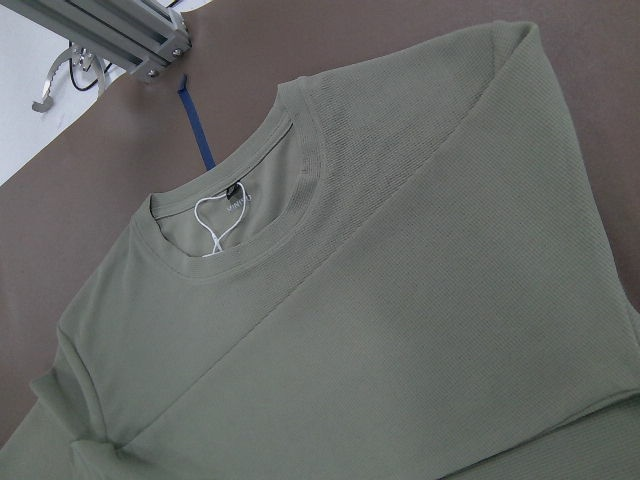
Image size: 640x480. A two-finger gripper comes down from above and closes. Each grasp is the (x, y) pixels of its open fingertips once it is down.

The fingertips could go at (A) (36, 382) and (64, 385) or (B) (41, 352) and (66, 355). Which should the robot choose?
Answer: A

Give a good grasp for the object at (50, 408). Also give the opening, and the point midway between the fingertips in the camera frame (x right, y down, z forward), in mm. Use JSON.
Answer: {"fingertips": [[44, 411], [63, 393]], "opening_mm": 35, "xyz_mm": [-270, 165, 464]}

